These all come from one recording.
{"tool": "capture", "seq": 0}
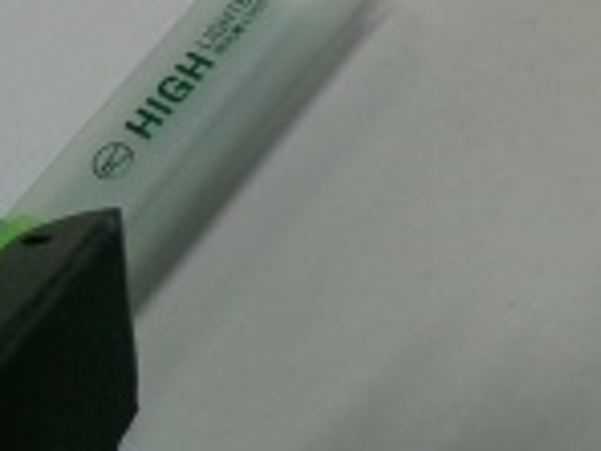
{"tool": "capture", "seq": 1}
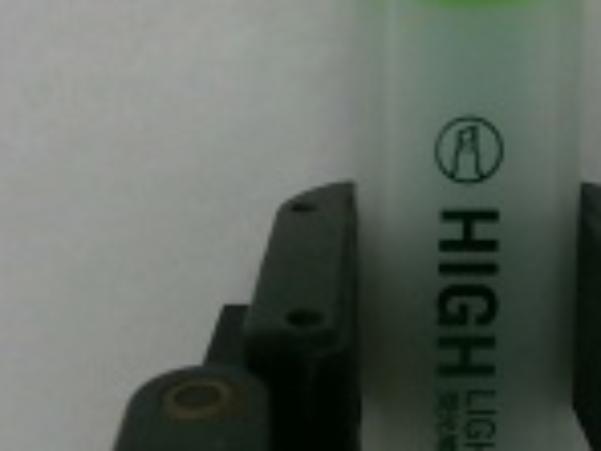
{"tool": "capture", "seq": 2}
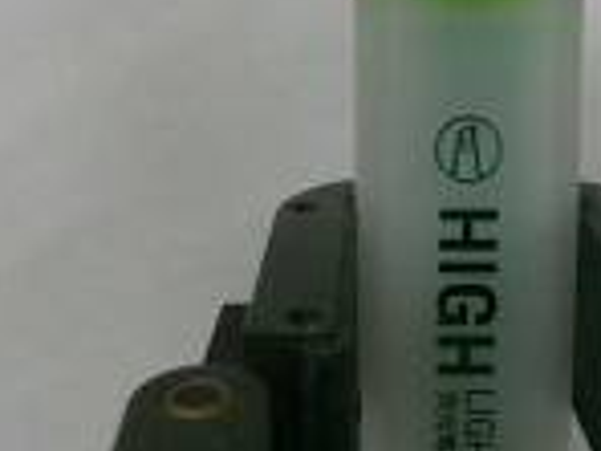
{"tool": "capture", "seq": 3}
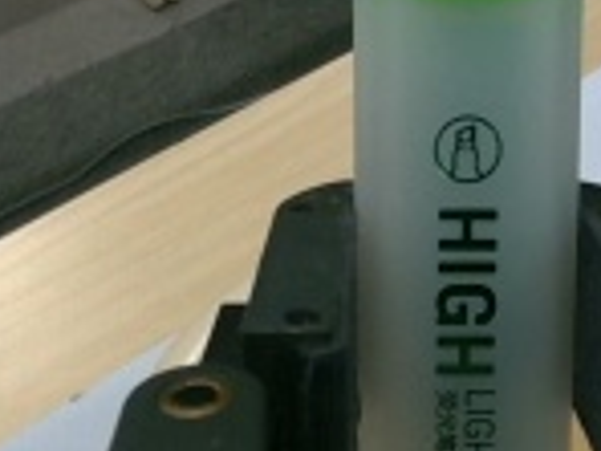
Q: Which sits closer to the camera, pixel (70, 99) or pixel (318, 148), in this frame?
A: pixel (318, 148)
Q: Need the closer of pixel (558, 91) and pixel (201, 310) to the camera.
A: pixel (558, 91)
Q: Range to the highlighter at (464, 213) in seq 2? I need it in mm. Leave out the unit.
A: 88
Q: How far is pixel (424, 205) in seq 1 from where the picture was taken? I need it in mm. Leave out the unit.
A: 87
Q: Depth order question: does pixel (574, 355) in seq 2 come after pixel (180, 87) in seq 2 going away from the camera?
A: no
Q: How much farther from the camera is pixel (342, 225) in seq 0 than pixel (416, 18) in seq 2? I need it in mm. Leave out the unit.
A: 77
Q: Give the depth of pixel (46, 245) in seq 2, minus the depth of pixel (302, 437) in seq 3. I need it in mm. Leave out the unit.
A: 101
